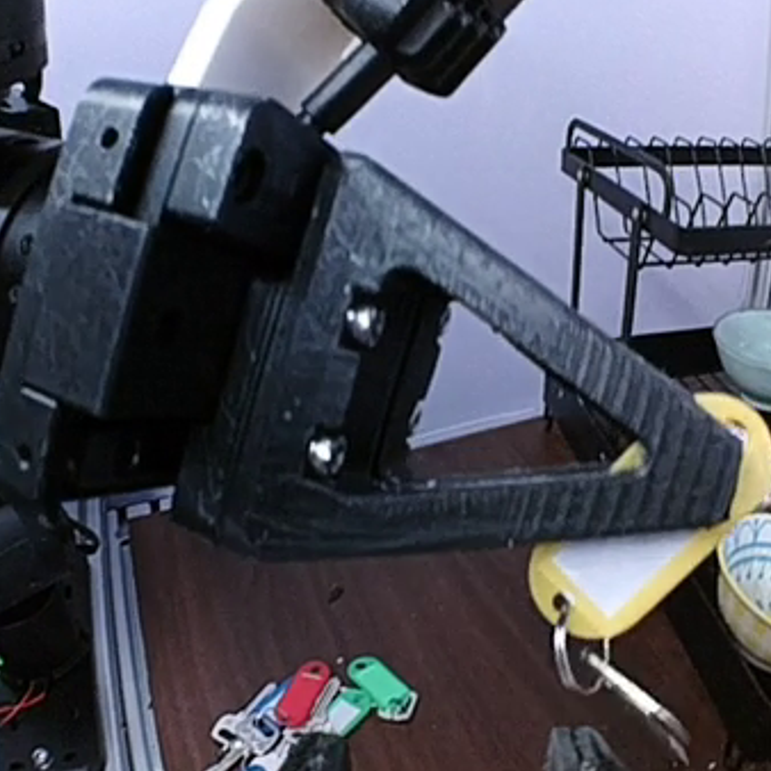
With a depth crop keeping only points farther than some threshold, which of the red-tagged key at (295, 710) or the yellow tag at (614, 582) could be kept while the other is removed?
the red-tagged key
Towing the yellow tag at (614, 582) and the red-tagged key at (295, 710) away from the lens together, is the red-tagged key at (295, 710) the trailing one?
no
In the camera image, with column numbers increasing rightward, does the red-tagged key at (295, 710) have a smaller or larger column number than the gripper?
smaller
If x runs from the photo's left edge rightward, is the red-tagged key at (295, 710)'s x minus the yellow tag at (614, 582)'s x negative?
yes
